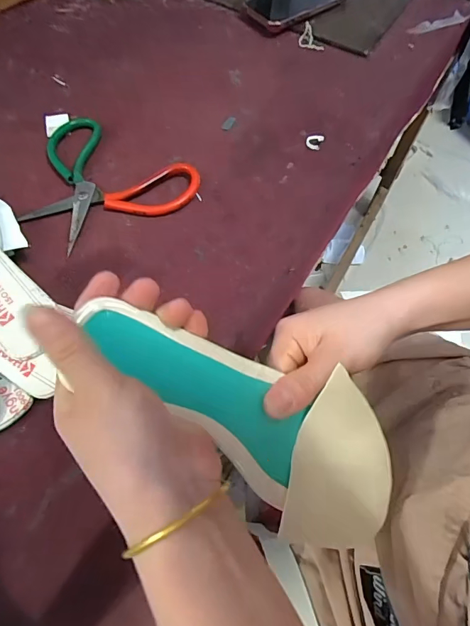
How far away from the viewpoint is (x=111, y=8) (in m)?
0.60

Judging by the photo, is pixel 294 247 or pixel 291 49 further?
pixel 291 49

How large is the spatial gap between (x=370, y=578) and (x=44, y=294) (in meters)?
0.35

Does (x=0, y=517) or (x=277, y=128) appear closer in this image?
(x=0, y=517)

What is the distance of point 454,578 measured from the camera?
0.25 metres

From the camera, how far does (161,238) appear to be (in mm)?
415

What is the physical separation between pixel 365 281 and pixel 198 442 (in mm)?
1063

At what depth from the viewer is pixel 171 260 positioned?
1.316ft

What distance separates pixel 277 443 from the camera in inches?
10.27

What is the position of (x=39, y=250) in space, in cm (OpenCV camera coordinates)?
(-19.1, -6.1, 39.6)

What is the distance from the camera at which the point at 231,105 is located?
505 mm

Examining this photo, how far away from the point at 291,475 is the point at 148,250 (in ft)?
0.83

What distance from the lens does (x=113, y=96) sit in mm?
498

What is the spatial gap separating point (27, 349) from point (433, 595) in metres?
0.33

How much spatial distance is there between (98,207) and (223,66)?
280 mm

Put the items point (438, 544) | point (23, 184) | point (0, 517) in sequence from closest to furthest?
point (438, 544), point (0, 517), point (23, 184)

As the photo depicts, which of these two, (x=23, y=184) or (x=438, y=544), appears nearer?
(x=438, y=544)

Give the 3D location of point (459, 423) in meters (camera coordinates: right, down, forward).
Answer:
(0.185, 0.091, 0.334)

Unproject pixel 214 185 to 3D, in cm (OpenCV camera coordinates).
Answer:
(-2.2, -14.1, 44.8)

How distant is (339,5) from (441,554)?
694 mm

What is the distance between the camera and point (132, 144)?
0.47 meters

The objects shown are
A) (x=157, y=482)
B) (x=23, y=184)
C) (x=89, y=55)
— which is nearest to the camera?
(x=157, y=482)

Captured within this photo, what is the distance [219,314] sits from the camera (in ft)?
1.22
